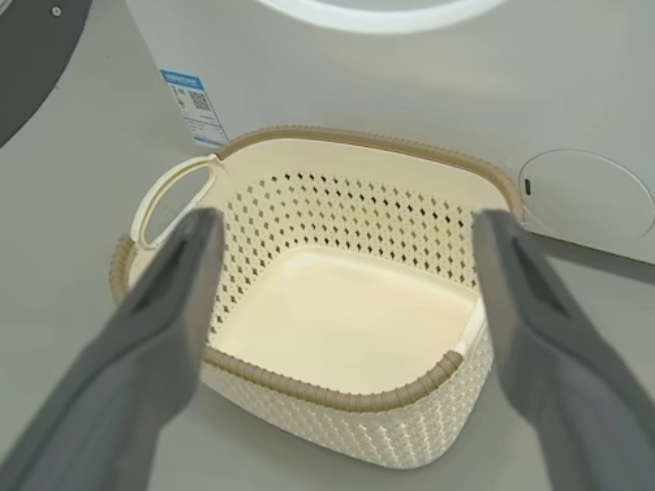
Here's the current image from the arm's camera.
depth to the surface at [254, 143] (cm) ... 54.5
camera range to the surface at [39, 308] (cm) ... 66.1
distance from camera to the surface at [444, 121] (cm) ... 50.5
